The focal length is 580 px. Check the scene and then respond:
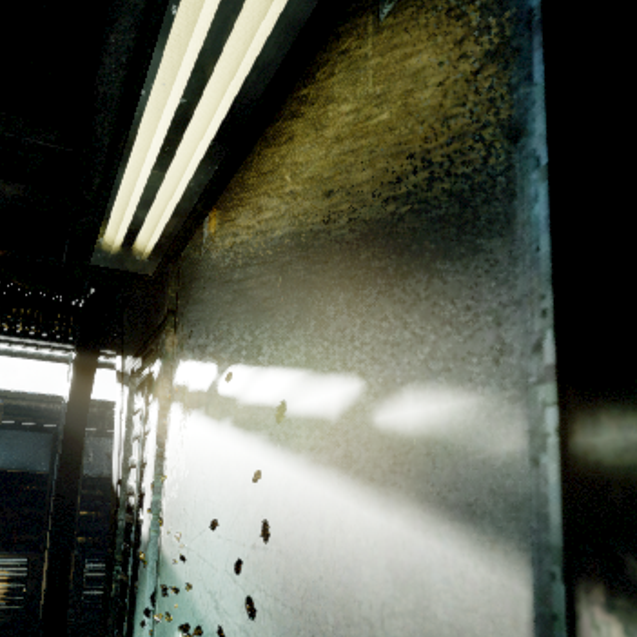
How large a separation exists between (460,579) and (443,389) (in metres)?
0.22

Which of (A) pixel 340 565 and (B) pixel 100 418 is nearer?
(A) pixel 340 565

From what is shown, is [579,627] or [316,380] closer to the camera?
[579,627]

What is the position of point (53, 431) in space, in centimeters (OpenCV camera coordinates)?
(-398, 170, 818)

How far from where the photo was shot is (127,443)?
8.44 feet

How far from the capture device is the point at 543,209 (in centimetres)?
63

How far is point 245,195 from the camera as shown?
5.04ft

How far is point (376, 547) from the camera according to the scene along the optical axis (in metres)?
0.76

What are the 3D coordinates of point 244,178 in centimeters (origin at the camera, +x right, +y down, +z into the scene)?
(-20, -35, 157)

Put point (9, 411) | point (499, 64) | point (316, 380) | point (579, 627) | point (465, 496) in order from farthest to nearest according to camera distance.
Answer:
1. point (9, 411)
2. point (316, 380)
3. point (499, 64)
4. point (465, 496)
5. point (579, 627)

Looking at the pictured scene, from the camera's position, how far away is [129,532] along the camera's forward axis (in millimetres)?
2327

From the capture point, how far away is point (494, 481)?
61cm

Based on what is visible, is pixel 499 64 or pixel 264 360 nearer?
pixel 499 64

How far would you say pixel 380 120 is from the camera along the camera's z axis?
966 millimetres

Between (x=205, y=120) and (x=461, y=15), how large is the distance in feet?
2.54

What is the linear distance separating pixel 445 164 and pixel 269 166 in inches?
27.1

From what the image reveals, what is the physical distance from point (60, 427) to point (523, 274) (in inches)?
323

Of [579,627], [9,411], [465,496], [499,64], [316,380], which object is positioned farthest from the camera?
[9,411]

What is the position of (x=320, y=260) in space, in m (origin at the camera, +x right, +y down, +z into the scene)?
(0.00, -0.10, 1.07)

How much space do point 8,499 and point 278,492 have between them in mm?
8437

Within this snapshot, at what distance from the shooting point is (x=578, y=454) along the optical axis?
0.53 meters

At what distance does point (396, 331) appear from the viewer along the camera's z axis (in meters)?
0.82

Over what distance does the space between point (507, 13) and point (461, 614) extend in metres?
0.67
